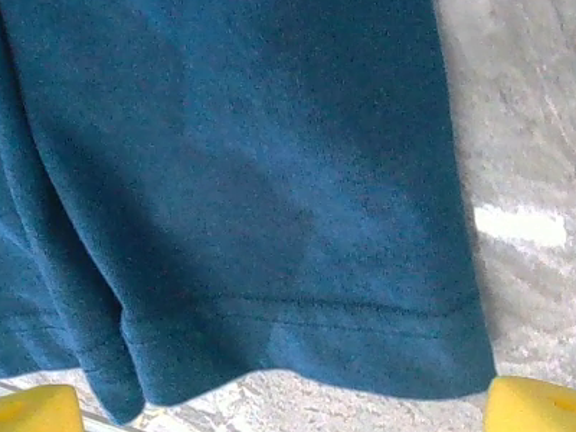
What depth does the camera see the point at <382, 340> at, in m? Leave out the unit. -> 0.147
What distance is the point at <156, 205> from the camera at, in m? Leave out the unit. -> 0.159
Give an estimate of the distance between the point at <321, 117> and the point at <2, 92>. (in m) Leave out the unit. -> 0.092
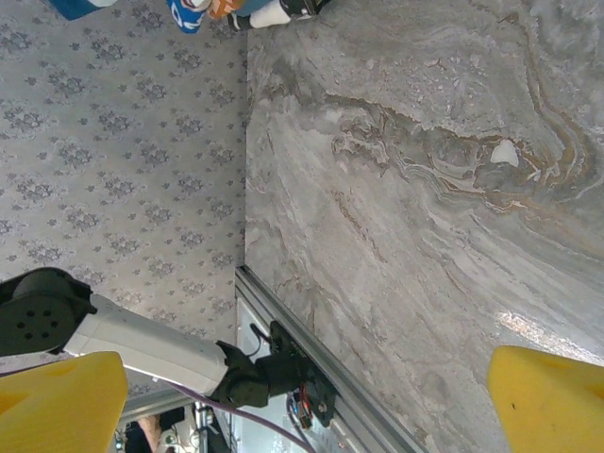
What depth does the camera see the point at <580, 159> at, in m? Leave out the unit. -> 0.221
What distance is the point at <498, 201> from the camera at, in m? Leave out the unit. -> 0.270
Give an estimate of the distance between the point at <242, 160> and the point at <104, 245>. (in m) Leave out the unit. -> 0.314
